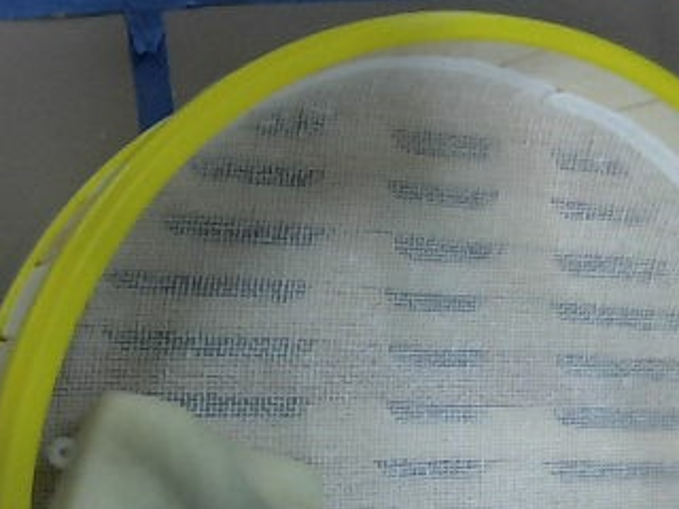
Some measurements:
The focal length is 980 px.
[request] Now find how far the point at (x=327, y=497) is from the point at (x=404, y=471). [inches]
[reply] 0.9
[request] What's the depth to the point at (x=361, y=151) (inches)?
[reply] 9.5
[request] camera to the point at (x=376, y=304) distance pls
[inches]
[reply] 9.7
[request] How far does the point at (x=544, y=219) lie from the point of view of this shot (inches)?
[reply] 10.4
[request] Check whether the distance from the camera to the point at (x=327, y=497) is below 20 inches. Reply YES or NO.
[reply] YES.
